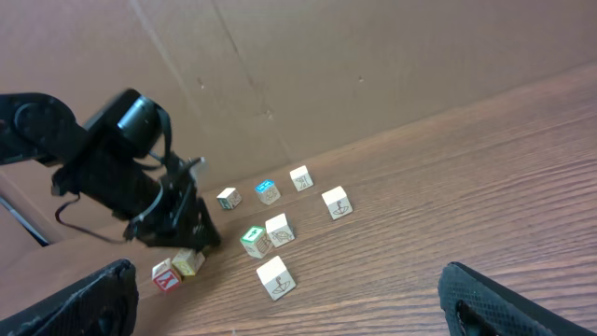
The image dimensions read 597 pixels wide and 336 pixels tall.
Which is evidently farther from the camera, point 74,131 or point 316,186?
point 316,186

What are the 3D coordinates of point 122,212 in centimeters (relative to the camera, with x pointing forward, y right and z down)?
(34.7, -20.0, 5.3)

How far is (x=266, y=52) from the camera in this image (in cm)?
55.5

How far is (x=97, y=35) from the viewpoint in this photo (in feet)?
1.916

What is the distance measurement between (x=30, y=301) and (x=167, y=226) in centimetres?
49.4

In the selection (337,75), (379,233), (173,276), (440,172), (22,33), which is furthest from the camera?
(22,33)

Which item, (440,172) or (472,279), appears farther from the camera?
(440,172)

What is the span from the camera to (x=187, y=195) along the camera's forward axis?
0.388 meters

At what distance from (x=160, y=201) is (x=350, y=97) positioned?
37.9 cm

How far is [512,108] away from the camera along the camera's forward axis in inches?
18.63

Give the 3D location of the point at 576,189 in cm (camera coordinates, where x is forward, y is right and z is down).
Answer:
(29.8, 28.0, 2.2)

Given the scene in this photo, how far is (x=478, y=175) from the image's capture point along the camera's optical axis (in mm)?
375

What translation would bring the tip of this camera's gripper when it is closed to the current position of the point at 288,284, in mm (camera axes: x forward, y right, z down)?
(244, -8, 97)

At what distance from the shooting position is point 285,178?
0.599m

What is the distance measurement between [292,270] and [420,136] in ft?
1.042

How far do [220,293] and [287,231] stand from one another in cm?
11.7

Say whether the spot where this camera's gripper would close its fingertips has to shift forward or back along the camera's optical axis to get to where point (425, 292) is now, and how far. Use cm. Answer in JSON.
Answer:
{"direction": "forward", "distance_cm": 17.8}

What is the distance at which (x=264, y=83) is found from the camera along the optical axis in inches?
22.95

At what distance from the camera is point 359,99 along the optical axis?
1.878ft

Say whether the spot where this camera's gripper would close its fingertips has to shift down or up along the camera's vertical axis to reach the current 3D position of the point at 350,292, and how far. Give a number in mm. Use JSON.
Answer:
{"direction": "down", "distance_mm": 93}

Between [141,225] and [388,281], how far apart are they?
28.8cm

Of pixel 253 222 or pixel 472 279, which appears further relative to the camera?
pixel 253 222

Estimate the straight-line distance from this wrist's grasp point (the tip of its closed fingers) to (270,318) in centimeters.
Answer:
26.2

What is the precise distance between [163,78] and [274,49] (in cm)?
23.7

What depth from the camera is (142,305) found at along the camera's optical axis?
436mm

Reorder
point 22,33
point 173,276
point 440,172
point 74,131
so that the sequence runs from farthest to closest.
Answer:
point 22,33, point 173,276, point 440,172, point 74,131

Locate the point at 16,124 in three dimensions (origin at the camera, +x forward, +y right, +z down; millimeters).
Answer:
(265, -247, -37)
